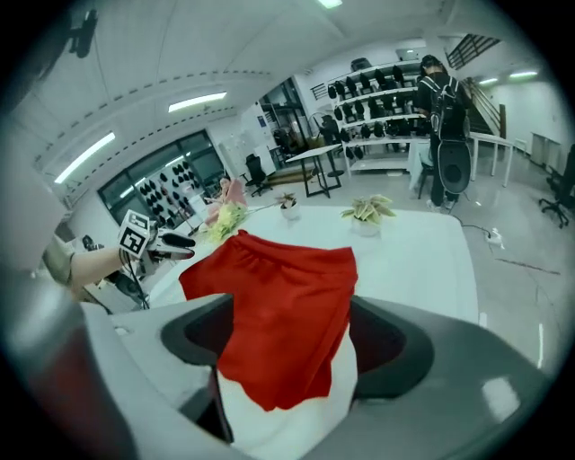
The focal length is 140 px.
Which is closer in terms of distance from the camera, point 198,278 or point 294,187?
point 198,278

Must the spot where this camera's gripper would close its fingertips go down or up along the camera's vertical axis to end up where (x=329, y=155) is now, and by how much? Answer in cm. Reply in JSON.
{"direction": "up", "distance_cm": 130.0}

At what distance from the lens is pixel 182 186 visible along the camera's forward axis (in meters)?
2.881

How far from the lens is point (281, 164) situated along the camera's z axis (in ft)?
16.601

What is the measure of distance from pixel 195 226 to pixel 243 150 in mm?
2632

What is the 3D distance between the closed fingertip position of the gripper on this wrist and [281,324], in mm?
100

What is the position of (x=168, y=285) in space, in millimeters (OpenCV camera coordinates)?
(-433, 200, 384)

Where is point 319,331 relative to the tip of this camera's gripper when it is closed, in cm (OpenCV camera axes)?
(4.8, 7.6, 4.1)

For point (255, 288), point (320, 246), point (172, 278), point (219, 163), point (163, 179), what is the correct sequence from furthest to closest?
1. point (219, 163)
2. point (163, 179)
3. point (172, 278)
4. point (320, 246)
5. point (255, 288)

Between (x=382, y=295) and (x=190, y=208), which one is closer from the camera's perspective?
(x=382, y=295)

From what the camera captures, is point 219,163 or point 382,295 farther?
point 219,163

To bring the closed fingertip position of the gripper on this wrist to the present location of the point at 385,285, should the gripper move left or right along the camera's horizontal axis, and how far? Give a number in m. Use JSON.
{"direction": "right", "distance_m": 0.154}

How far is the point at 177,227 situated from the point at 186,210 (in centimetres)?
55.4

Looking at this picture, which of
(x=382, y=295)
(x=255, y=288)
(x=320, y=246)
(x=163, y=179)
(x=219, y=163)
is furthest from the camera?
(x=219, y=163)

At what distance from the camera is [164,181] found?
2863mm

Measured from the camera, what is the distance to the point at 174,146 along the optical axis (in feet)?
9.332

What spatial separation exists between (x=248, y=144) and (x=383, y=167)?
3.715 m

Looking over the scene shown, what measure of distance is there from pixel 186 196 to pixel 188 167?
39.41 inches

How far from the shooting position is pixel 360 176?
2.399 meters

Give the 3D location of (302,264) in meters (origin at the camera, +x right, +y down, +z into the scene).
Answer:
(0.027, 0.061, 0.240)

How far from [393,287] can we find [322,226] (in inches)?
8.11

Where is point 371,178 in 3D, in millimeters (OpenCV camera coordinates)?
(1561, -970, 2195)

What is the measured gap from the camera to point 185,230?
3149mm

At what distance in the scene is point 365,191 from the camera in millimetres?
1930

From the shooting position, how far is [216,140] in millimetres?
3408

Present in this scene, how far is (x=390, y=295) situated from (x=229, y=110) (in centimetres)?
525.2

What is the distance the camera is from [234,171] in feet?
12.299
